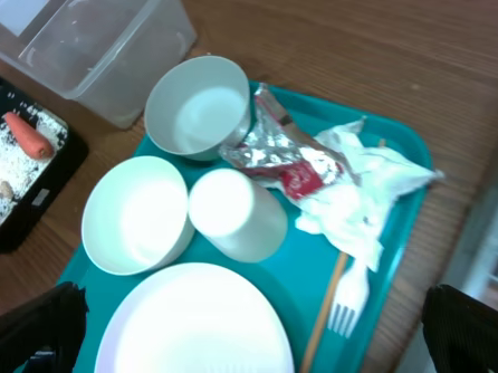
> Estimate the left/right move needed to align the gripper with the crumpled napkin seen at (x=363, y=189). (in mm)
Just about 93 mm right.
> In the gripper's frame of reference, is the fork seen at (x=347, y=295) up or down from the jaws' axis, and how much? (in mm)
Shift 150 mm down.
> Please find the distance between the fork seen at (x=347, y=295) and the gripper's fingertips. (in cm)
Distance is 23.4 cm.
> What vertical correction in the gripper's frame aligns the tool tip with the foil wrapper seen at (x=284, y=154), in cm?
Move the gripper 4.8 cm down.
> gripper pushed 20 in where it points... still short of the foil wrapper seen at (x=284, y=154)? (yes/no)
no
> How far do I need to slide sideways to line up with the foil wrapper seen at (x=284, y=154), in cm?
Approximately 2.5 cm right.
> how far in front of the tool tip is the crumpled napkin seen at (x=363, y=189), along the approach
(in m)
That'd be 0.206 m.
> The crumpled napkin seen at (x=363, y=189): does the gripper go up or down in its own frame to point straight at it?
Shift down.
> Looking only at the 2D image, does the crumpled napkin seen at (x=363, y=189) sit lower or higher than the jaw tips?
The crumpled napkin seen at (x=363, y=189) is higher in the 2D image.
